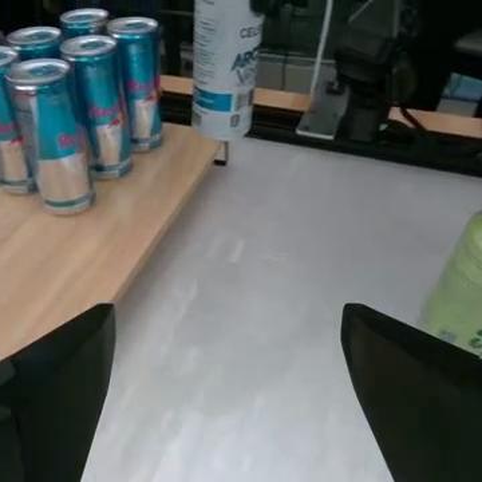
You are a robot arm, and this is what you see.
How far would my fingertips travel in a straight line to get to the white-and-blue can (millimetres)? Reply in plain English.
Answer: Straight-line range from the fingertips to the white-and-blue can: 306 mm.
